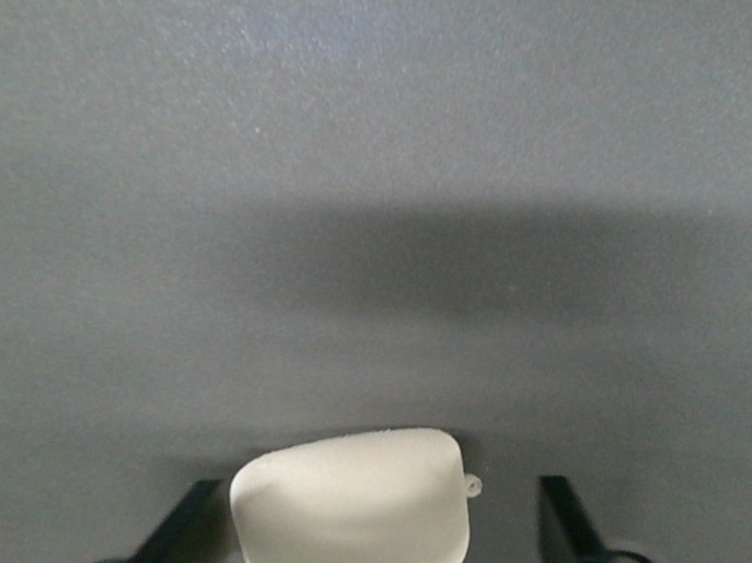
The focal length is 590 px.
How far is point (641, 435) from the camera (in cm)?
16.4
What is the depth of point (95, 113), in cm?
13.7
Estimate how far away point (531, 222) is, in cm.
14.7
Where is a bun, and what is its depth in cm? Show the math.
Pixel: (353, 530)
Endpoints: (245, 558), (467, 503)
Size in the image = √((467 − 245)² + (558 − 503)²) = 229 px
True size ≈ 5.9 cm
Depth = focal length × true size / size in the image = 590 × 5.9 / 229 = 15.2 cm
